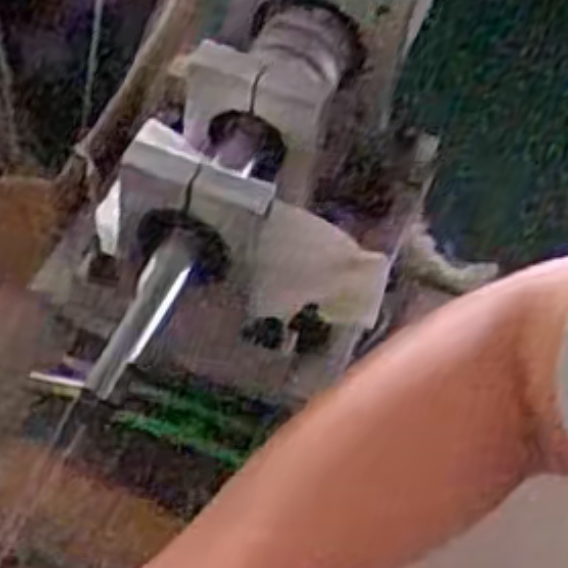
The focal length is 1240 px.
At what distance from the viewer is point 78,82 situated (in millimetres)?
729

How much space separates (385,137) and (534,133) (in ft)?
0.296

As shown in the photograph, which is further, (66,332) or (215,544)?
(66,332)

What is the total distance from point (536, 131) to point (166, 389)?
24.4cm

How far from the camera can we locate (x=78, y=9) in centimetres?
70.5

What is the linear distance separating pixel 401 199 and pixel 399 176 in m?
0.013

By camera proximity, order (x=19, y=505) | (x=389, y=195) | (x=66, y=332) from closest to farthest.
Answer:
(x=19, y=505) → (x=66, y=332) → (x=389, y=195)

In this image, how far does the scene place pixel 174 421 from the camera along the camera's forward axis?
1.806ft

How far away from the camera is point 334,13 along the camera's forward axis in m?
0.567

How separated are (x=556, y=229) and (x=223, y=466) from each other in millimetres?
269

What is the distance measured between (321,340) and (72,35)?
27.2cm

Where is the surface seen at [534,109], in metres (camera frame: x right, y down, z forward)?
(0.125, -0.087, 0.635)

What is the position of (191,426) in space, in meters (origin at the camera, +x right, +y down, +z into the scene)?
(-0.042, 0.064, 0.552)

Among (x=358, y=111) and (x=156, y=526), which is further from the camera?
(x=358, y=111)

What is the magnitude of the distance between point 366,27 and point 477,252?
18.5cm

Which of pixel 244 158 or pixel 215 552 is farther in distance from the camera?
pixel 244 158

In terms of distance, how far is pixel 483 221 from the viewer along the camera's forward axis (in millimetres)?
690

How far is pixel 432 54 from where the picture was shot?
0.590 meters

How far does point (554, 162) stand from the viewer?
675 mm

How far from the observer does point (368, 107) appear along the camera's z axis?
591mm

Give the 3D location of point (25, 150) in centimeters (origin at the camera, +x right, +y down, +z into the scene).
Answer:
(-14.8, -7.7, 70.3)

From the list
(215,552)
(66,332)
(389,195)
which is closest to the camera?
(215,552)

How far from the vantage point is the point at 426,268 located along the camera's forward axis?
680mm
